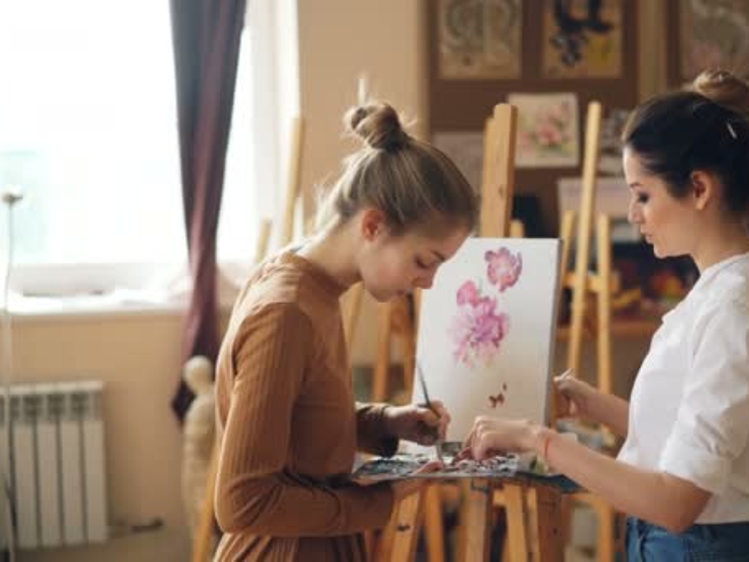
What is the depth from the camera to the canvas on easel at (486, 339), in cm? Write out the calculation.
Opposite edges: (477, 236), (463, 441)
Real size across the view: about 39.3 cm
Apparent size = sqrt((477 - 463)^2 + (441 - 236)^2) = 205 px
Focal length: about 1240 px
Depth = focal length * real size / apparent size = 1240 * 39.3 / 205 = 237.7 cm
